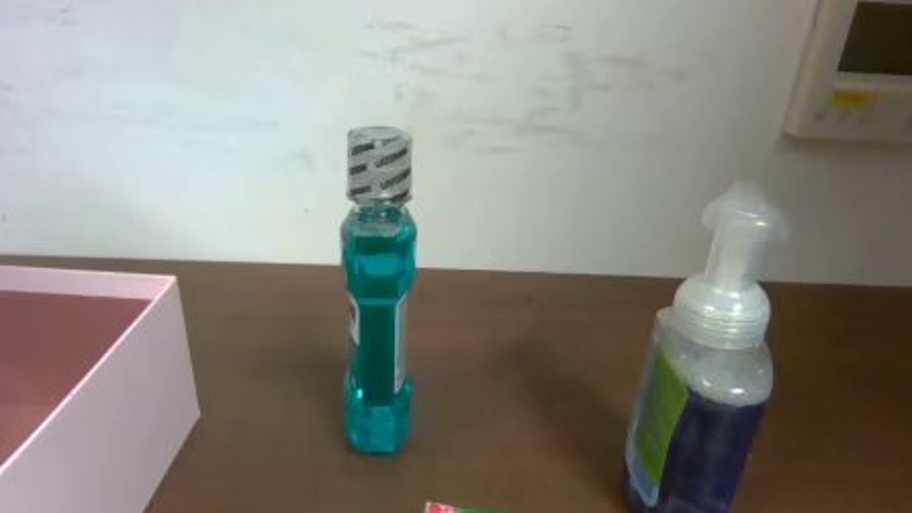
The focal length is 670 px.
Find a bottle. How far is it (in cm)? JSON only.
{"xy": [708, 377], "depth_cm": 29.5}
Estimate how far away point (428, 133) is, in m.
0.568
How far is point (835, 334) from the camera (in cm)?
56.7
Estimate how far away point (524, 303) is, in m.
0.579
